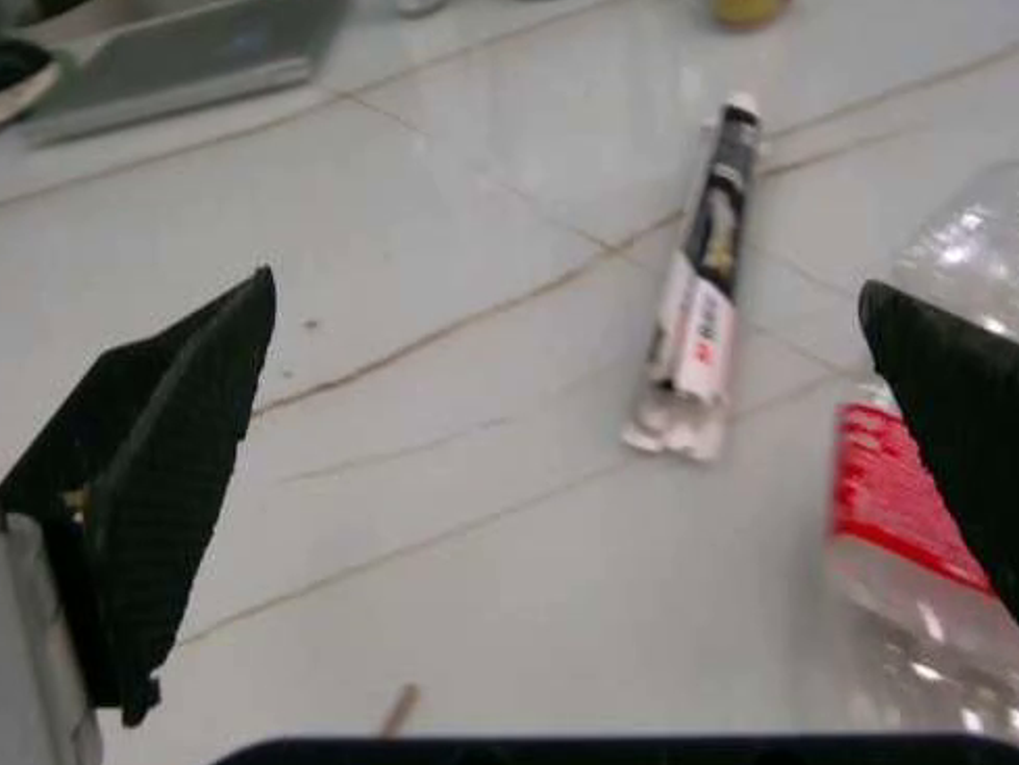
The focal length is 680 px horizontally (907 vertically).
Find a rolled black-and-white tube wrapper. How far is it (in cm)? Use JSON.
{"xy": [707, 267], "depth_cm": 31.1}
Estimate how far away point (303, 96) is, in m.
0.60
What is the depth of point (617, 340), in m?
0.33
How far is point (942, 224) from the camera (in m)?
0.27
